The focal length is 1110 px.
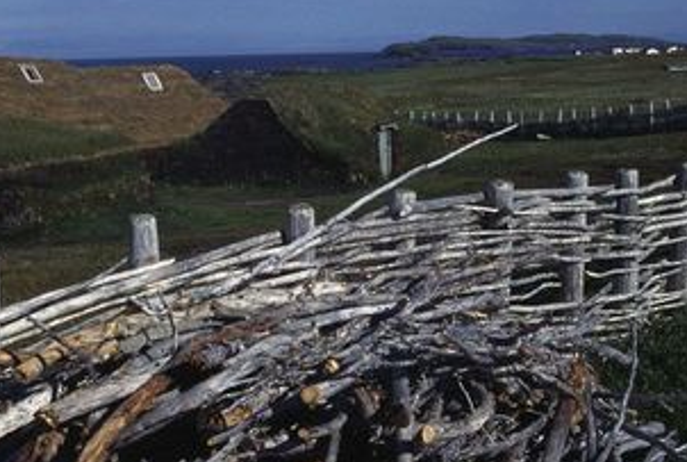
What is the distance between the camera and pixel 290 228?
680cm

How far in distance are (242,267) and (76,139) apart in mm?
14450

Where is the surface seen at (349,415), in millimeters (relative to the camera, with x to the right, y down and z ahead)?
(15, 811, 5033)

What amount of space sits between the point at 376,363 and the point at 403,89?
191 ft

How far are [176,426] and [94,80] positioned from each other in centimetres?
2372

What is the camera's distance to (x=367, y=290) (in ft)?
21.8

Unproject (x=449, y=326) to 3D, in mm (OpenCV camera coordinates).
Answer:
(502, 464, 5635)

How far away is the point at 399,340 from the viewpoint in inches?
212

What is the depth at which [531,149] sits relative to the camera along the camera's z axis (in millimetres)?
26722

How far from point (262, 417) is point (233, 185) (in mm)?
18430

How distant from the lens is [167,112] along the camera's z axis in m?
26.8

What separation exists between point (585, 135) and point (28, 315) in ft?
86.8

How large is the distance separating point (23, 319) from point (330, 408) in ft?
5.42

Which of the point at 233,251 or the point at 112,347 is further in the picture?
the point at 233,251

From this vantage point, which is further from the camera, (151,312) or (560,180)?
(560,180)

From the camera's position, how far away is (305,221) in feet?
22.3

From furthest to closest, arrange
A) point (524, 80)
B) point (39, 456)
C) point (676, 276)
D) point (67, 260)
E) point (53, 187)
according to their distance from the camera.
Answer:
point (524, 80) > point (53, 187) > point (67, 260) > point (676, 276) > point (39, 456)

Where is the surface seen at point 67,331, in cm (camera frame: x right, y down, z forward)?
(-142, 52, 564)

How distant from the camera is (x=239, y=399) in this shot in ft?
16.3

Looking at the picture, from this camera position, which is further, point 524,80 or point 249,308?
point 524,80

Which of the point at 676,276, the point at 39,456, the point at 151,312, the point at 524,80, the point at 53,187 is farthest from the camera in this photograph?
the point at 524,80

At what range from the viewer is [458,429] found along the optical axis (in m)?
5.18

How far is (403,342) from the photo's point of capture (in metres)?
5.32
